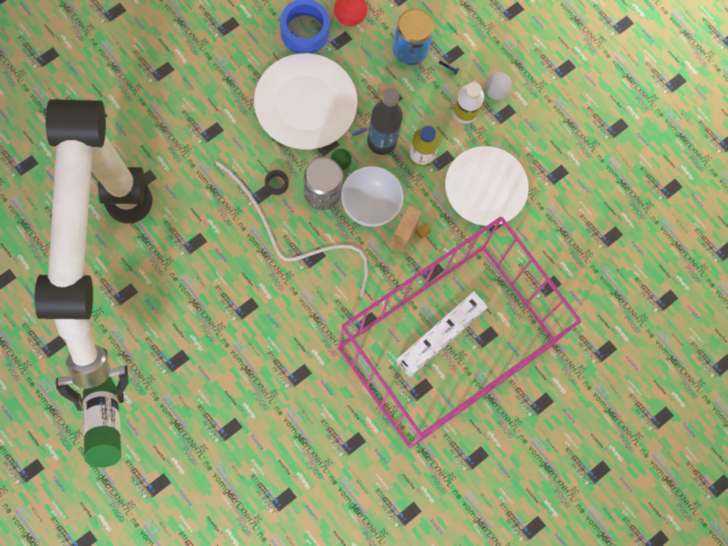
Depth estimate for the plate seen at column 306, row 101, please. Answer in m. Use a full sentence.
The camera is separated from the plate seen at column 306, row 101 by 2.28 meters.
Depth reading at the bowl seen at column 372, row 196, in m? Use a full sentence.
The depth at the bowl seen at column 372, row 196 is 2.24 meters.
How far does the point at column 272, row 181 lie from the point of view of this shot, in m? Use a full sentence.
Looking through the camera, the point at column 272, row 181 is about 2.24 meters away.
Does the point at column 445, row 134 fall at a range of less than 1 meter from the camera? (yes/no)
no
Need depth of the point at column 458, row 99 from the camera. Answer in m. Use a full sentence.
The image puts the point at column 458, row 99 at a depth of 2.22 meters.
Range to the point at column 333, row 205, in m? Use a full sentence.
The distance from the camera to the point at column 333, row 205 is 2.22 meters.
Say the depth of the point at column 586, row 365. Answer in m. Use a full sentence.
In camera coordinates, the point at column 586, row 365 has a depth of 2.19 meters.
